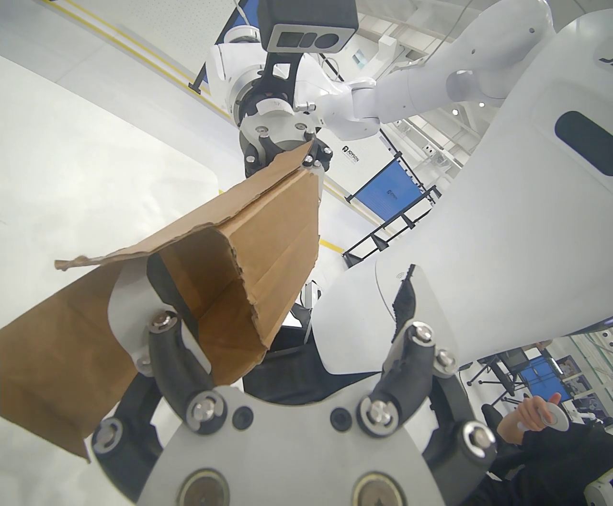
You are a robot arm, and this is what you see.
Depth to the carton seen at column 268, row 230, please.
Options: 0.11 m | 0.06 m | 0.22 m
0.11 m

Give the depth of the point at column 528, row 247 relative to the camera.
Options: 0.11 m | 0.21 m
0.21 m

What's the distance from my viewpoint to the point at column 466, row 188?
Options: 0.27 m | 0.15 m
0.27 m

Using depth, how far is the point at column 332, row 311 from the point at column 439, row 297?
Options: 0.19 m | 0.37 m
0.19 m

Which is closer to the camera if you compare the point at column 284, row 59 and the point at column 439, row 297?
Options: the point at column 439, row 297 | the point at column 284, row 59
the point at column 284, row 59

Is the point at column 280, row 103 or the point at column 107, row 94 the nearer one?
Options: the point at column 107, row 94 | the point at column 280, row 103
the point at column 280, row 103

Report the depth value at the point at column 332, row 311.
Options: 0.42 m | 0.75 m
0.42 m

